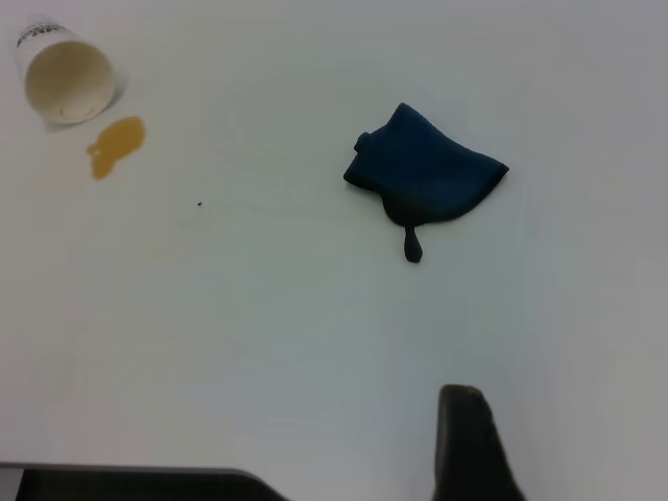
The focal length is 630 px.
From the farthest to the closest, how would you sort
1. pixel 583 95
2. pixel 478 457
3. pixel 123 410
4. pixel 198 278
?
pixel 583 95 > pixel 198 278 > pixel 123 410 > pixel 478 457

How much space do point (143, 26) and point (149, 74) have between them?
8.2 centimetres

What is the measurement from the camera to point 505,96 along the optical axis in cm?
64.5

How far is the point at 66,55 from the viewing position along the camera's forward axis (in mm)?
627

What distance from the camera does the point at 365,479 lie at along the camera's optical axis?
18.02 inches

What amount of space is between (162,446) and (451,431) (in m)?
0.419

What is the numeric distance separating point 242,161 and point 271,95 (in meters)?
0.091

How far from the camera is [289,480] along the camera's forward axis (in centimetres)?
46.1

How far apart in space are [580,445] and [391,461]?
136mm

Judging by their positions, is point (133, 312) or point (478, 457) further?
point (133, 312)

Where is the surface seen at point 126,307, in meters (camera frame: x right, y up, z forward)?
(-0.172, -0.044, 0.545)

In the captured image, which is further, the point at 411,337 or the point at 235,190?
the point at 235,190

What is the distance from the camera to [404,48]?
0.692m

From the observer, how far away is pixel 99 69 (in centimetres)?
65.2

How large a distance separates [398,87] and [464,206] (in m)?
0.168

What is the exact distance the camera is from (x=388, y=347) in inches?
20.06

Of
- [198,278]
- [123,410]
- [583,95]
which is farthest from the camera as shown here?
[583,95]

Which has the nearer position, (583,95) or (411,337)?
(411,337)

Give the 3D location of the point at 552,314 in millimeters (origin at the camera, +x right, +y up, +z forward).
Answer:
(181, -47, 515)

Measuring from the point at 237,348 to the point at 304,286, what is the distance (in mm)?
77

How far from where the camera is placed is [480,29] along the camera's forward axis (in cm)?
69.9

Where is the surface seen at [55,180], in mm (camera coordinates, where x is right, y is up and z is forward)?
(-266, 74, 626)

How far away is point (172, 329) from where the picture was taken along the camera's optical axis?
0.531 metres
